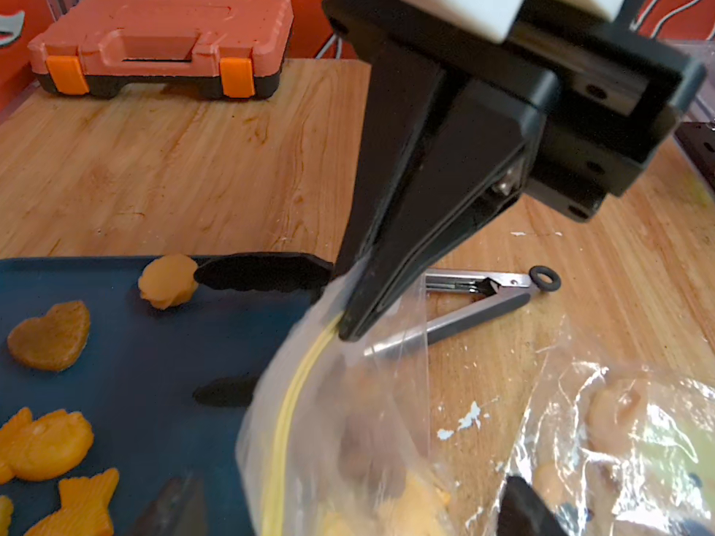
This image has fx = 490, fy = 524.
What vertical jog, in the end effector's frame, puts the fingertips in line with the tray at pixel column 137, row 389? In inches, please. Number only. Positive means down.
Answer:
5.3
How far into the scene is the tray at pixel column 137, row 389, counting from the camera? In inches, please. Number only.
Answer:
12.0
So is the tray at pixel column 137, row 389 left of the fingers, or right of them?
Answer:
left
